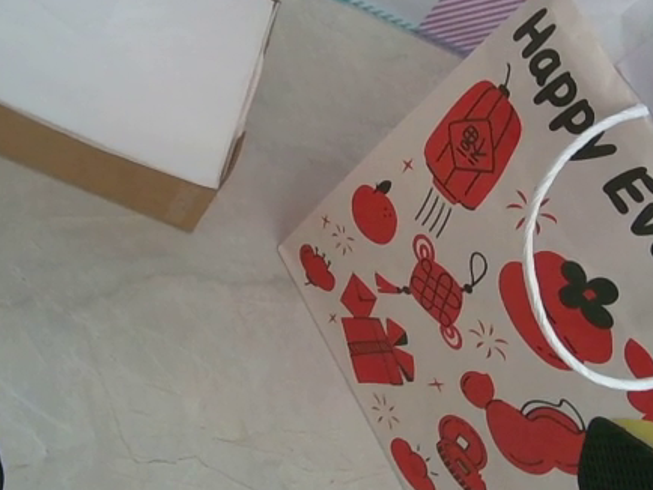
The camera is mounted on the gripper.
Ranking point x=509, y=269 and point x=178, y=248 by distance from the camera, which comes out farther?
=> Point x=178, y=248
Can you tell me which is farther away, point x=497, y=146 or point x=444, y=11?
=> Point x=444, y=11
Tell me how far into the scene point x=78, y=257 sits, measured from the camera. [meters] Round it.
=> About 0.36m
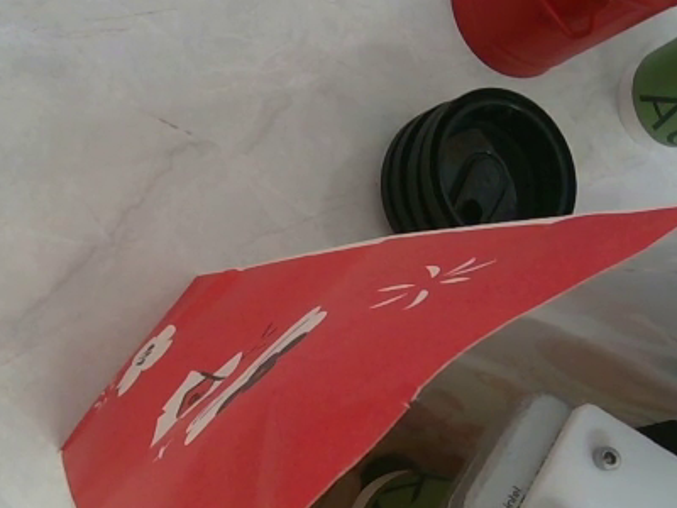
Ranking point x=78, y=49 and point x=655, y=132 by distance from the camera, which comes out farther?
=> Point x=655, y=132
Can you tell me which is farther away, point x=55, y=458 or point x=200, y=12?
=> Point x=200, y=12
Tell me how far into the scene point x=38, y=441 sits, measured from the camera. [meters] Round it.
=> About 0.29m
